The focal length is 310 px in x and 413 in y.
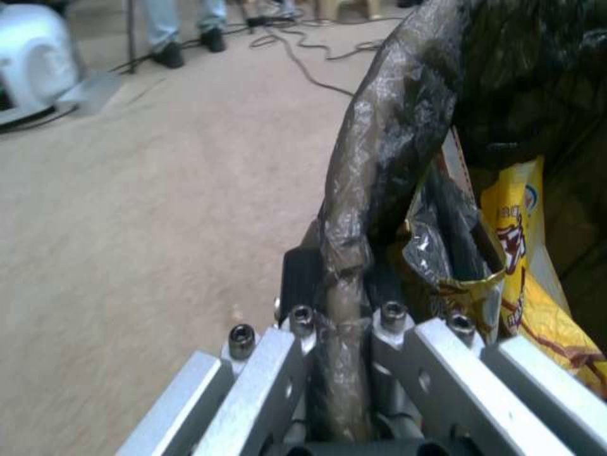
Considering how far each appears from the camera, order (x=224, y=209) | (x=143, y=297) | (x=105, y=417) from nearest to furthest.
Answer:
(x=105, y=417)
(x=143, y=297)
(x=224, y=209)

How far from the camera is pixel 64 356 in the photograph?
1.705 feet

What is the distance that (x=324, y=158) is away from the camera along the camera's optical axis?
90.2cm

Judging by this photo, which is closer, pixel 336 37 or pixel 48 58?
pixel 48 58

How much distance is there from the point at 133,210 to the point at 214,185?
0.203 m

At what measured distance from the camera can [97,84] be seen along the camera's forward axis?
122.8 centimetres

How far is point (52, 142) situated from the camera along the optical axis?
980 millimetres

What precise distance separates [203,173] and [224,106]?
0.354 metres

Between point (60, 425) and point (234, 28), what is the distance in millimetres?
1709

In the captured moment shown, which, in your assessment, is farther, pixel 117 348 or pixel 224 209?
pixel 224 209

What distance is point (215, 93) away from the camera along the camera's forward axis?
121.8cm

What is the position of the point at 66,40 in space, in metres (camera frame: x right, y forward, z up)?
(-0.889, 1.156, 0.538)

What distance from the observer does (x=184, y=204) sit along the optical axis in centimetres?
78.3

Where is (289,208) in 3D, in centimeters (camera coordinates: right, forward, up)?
(-3.3, 76.7, 4.3)

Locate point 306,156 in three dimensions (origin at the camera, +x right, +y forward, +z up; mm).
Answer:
(11, 916, 164)

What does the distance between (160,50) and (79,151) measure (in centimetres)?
61.0

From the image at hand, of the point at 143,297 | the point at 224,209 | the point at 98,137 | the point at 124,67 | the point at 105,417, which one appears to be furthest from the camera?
the point at 124,67

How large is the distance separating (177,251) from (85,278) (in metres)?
0.177

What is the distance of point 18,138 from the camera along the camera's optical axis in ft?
3.283

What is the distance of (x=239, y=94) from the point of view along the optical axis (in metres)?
1.206

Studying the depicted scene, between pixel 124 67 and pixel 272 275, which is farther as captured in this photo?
pixel 124 67

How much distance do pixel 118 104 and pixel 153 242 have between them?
2.284 feet

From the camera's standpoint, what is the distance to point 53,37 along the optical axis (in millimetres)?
1100
